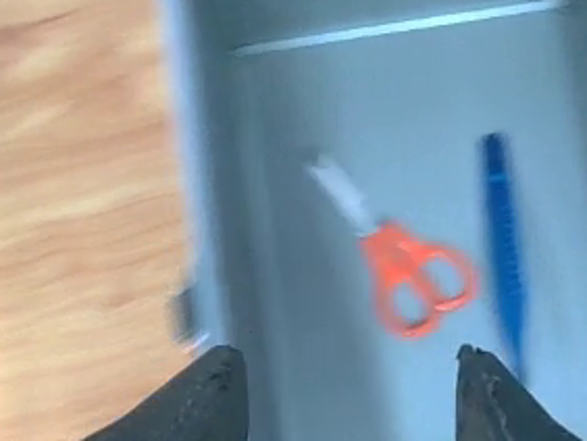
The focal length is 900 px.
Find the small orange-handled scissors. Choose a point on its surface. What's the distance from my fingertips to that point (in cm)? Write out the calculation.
Where the fingertips would meet: pixel (340, 369), depth ≈ 14.9 cm
Small orange-handled scissors: pixel (400, 256), depth ≈ 37.0 cm
Forward = object depth - fingertip depth = 37.0 - 14.9 = 22.1 cm
Right of the fingertips ≈ 1.6 cm
Down from the fingertips ≈ -2.0 cm
Total distance = √(forward² + right² + down²) = √(22.1² + 1.6² + (-2.0)²) = 22.2 cm
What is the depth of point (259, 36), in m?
0.376
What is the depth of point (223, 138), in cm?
31.9
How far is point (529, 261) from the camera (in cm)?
36.9
